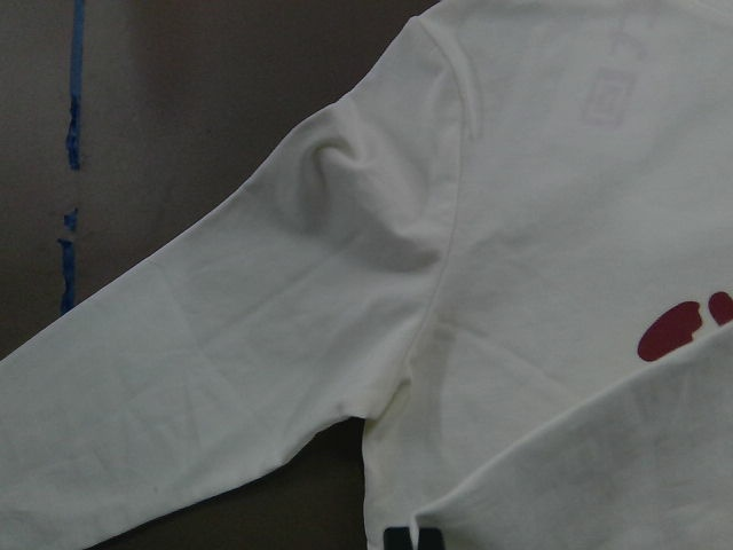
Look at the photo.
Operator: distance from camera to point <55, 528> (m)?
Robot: 0.307 meters
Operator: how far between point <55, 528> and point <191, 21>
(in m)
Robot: 0.320 meters
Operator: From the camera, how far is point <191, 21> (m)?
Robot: 0.340 meters
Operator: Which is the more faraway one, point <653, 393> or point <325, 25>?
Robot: Point <325, 25>
